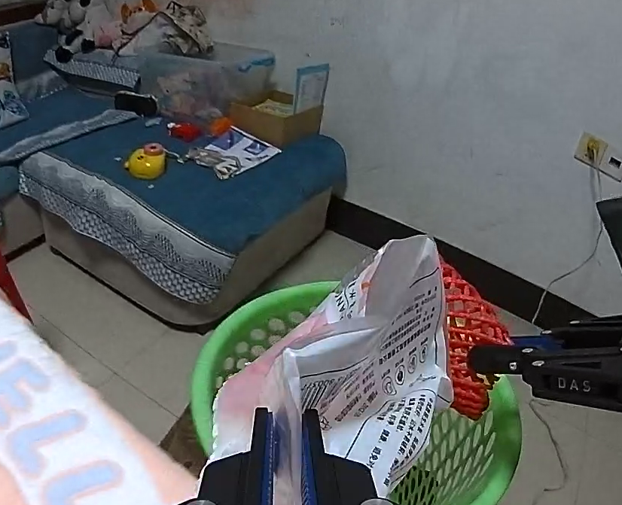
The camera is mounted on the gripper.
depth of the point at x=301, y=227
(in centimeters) ~146.0 centimeters
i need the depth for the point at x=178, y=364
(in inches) ~44.2 inches
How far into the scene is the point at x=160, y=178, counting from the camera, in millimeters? ~1173 millimeters
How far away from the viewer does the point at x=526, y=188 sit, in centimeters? ~133.6 centimeters
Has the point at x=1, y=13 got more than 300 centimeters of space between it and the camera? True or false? false
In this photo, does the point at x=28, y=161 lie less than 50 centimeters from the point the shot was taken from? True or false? false
